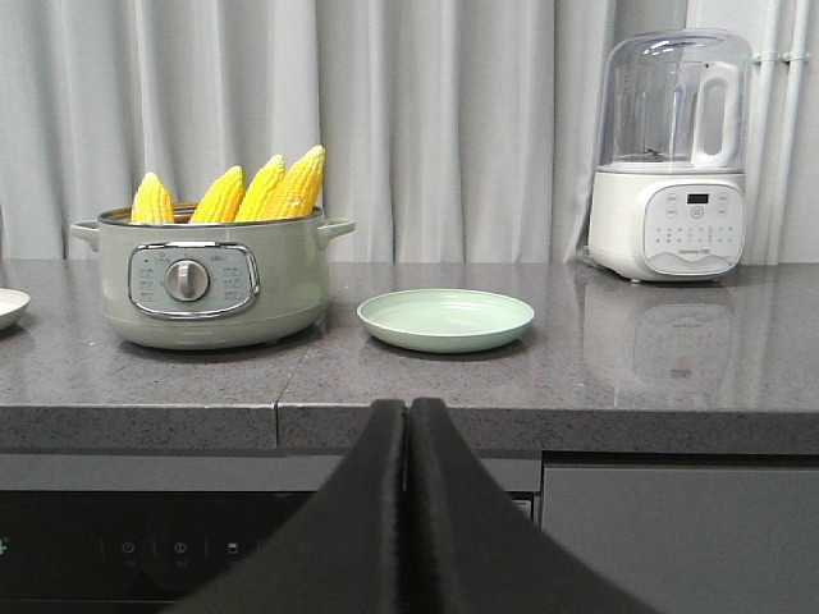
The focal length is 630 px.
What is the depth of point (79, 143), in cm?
112.7
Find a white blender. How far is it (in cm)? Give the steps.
Pixel: (667, 223)
Opposite edges: (665, 280), (673, 31)
Apparent span = √((673 - 665)² + (280 - 31)²) = 249 px
Physical span ≈ 36.8 cm
Depth = focal length × physical span / apparent span = 630 × 36.8 / 249 = 93.1 cm
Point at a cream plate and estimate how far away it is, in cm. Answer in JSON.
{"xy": [442, 320], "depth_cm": 75.7}
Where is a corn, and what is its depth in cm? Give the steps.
Pixel: (220, 201)
Opposite edges: (208, 190), (238, 209)
Apparent span = √((238 - 208)² + (209 - 190)²) = 36 px
Physical span ≈ 4.3 cm
Depth = focal length × physical span / apparent span = 630 × 4.3 / 36 = 75.2 cm
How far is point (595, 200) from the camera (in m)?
1.056
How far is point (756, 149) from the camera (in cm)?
109.8
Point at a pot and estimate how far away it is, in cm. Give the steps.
Pixel: (186, 287)
Opposite edges: (101, 276), (328, 276)
Apparent span = 328 - 101 = 227 px
Physical span ≈ 23.2 cm
Depth = focal length × physical span / apparent span = 630 × 23.2 / 227 = 64.4 cm
